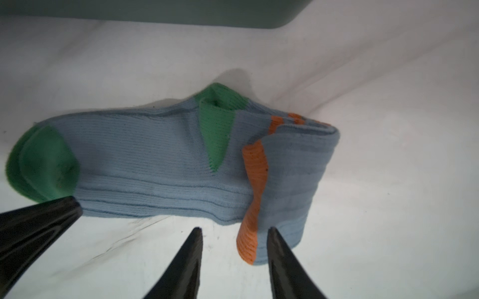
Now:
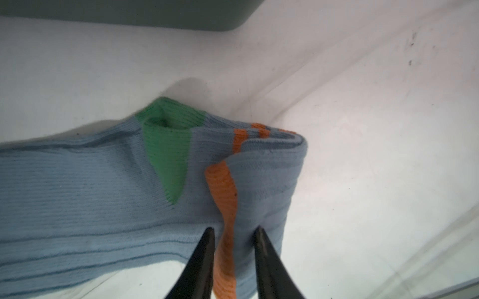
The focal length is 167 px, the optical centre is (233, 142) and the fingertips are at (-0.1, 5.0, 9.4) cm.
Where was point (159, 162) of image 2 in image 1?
[206, 135]
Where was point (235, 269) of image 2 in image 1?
[258, 232]
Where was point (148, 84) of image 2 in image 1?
[205, 72]
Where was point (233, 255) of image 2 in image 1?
[258, 219]
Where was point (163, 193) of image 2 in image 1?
[207, 161]
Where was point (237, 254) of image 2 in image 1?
[261, 219]
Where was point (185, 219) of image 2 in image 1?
[222, 186]
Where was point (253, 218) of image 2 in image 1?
[279, 190]
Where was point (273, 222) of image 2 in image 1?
[298, 202]
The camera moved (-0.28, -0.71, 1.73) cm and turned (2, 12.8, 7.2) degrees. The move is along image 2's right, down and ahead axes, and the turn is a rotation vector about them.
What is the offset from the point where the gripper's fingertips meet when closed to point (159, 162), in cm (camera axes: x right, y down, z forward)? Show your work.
Same point in image 1: (206, 135)
Lens distortion: small, but non-square pixels can throw off triangulation
Depth ≈ 9.9 cm
Right of the camera = (x - centre x) × depth / focal length = (159 - 233) × 9.9 / 167 = -4.4 cm
Down from the camera = (y - centre y) × depth / focal length = (162 - 142) × 9.9 / 167 = 1.2 cm
From the fingertips = (right, down, depth) - fingertips = (-4.4, 1.2, 9.9) - (-0.1, 5.0, 9.4) = (-4.3, -3.8, 0.5) cm
Between the fingers? no
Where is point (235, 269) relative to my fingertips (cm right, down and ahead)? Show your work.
Same point in image 1: (258, 232)
Lens distortion: small
Corrected for the turn = (258, 232) rotated by (-2, -12.8, -7.2) degrees = (232, 237)
Parallax in y = 237 - 269 = -32 px
Pixels from centre = 237 - 142 = 95 px
Depth = (focal length × move down - pixels from centre × move ahead) / parallax = (167 × (-0.71) - 95 × 1.73) / (-32) = (-118.57 - 164.35) / (-32) = -282.92 / (-32) = 8.8 cm
Right of the camera ≈ 0.1 cm
Down from the camera ≈ 6.3 cm
From the fingertips = (right, down, depth) - fingertips = (0.1, 6.3, 8.8) - (-0.1, 5.0, 9.4) = (0.2, 1.3, -0.6) cm
Between the fingers? yes
